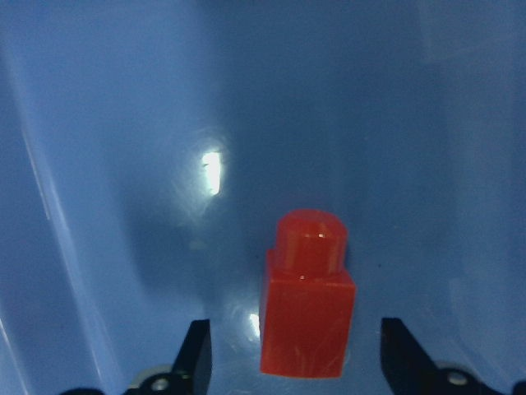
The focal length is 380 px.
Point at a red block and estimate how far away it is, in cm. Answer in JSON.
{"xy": [309, 290], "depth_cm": 13.8}
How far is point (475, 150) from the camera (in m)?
0.155
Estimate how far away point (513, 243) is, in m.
0.166
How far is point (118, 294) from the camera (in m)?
0.165
